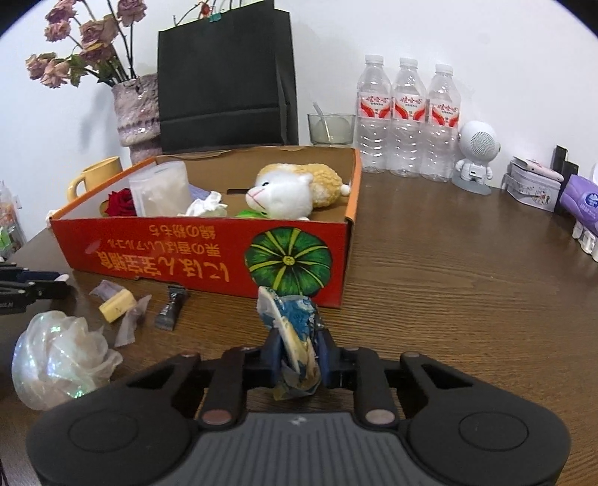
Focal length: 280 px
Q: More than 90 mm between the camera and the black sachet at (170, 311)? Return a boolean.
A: true
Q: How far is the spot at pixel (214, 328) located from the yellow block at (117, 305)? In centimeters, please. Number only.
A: 9.1
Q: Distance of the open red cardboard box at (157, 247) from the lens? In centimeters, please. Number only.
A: 20.3
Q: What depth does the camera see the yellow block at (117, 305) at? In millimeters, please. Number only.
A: 195
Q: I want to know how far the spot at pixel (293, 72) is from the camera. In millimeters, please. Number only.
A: 437
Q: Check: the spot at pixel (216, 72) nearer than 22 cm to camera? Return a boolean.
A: false
